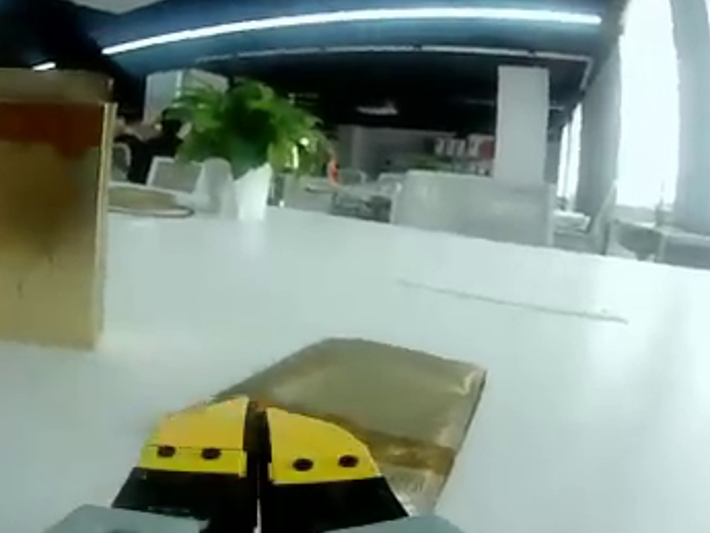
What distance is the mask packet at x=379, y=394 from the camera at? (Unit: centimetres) ~23.4 centimetres
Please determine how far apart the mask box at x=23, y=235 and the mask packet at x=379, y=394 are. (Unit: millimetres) ~224 millimetres
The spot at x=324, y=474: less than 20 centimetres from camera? yes
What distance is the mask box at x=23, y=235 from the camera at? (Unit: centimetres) ~20.2 centimetres
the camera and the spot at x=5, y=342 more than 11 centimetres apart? yes
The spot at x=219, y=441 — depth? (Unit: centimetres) ~8.9 centimetres
